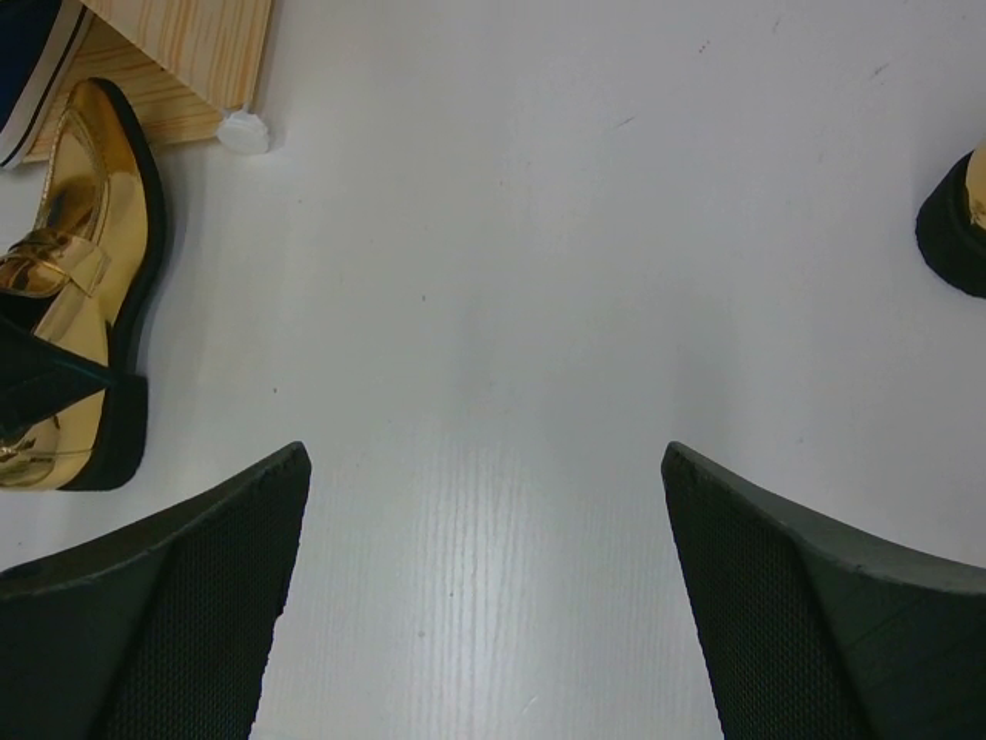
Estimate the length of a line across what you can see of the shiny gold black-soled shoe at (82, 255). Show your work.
Physical size: about 28.4 cm
Edge pixels: (77, 489), (87, 81)
Apparent size = sqrt((87 - 77)^2 + (489 - 81)^2) = 408 px
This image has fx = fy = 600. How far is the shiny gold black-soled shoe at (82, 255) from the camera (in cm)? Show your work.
Distance from the camera = focal length * physical size / apparent size = 600 * 28.4 / 408 = 41.8 cm
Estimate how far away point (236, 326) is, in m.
0.423
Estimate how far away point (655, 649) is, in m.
0.296
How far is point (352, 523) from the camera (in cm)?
36.3
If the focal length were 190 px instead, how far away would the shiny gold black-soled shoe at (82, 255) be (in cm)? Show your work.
Distance from the camera = focal length * physical size / apparent size = 190 * 28.4 / 408 = 13.2 cm
